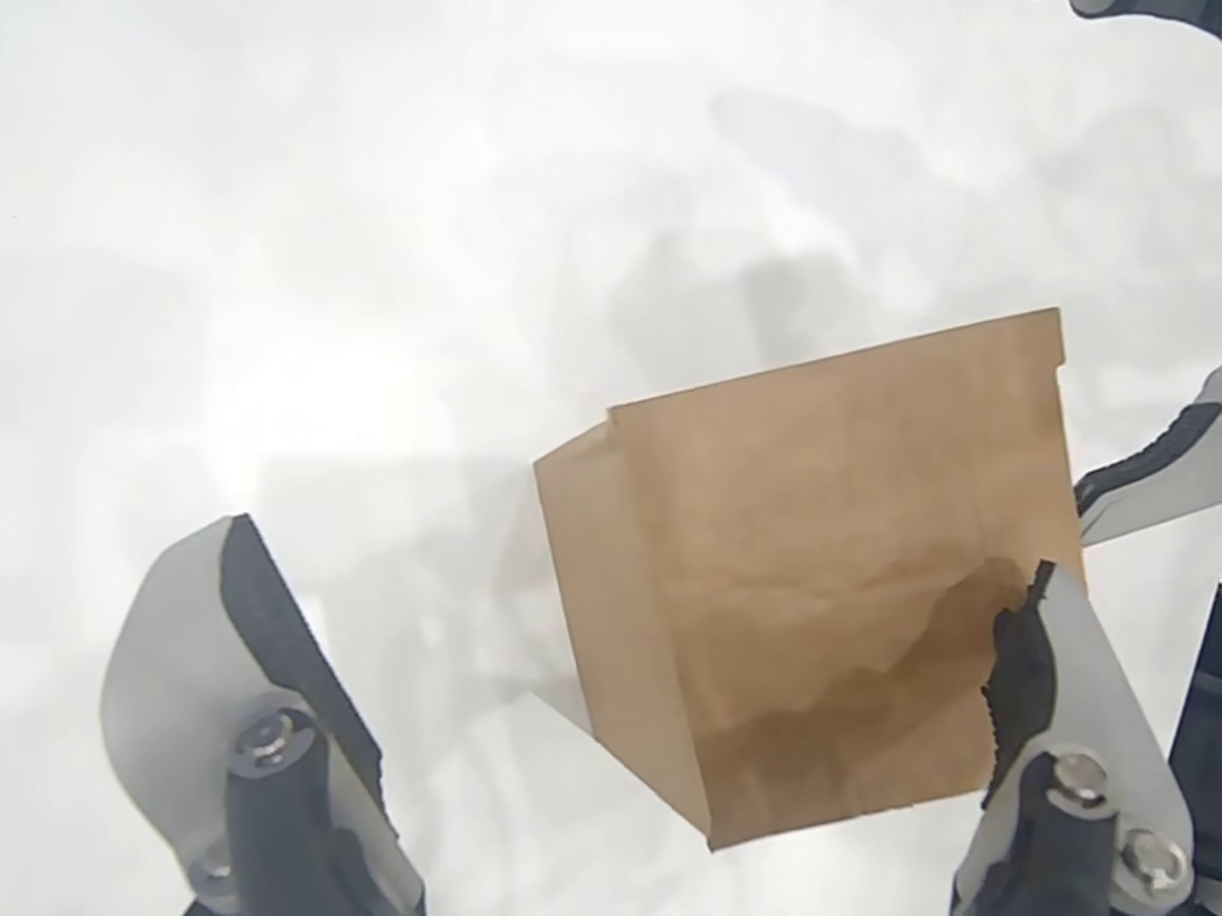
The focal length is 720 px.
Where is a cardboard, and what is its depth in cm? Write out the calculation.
Position in the image: (790, 559)
Edge pixels: (789, 368), (890, 808)
Span in pixels = √((890 - 789)² + (808 - 368)²) = 451 px
Physical span ≈ 8.1 cm
Depth = focal length × physical span / span in pixels = 720 × 8.1 / 451 = 12.9 cm
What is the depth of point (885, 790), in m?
0.130
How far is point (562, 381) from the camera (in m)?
0.201
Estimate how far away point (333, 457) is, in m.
0.178
